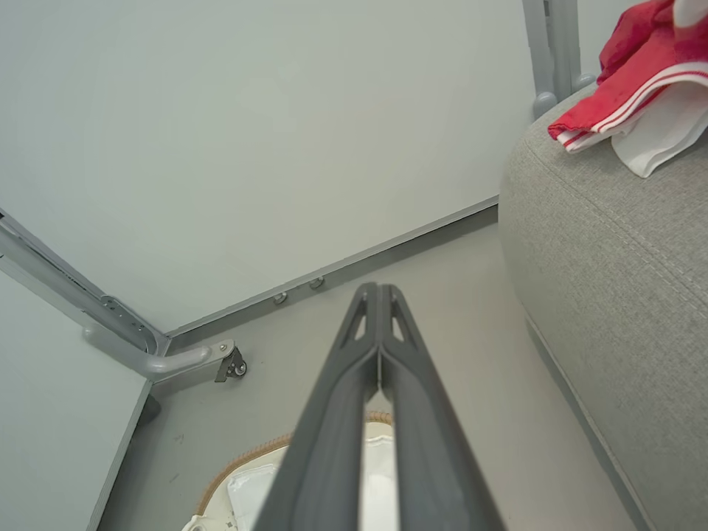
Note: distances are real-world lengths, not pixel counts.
What's the straight distance from the spot at pixel (485,124) over to the spot at pixel (101,259)? Reply in plain English.
approx 79.6 cm
What's the straight distance from the spot at pixel (474,282) over to the spot at pixel (284,53)? Reply in plain English.
approx 50.4 cm
What's the straight distance from the spot at pixel (17,448) over to the spot at pixel (611,331)? Reply in plain English.
approx 77.0 cm
Find the depth of the spot at pixel (101,259). Reply in plain English.
Close to 74.9 cm.
Given the spot at pixel (611,331) and the spot at pixel (474,282), return the one farther from the camera. Reply in plain English.
The spot at pixel (474,282) is further.
Which sits in front relative to the camera, the spot at pixel (17,448) or the spot at pixel (669,161)? Reply in plain English.
The spot at pixel (669,161), by the look of it.
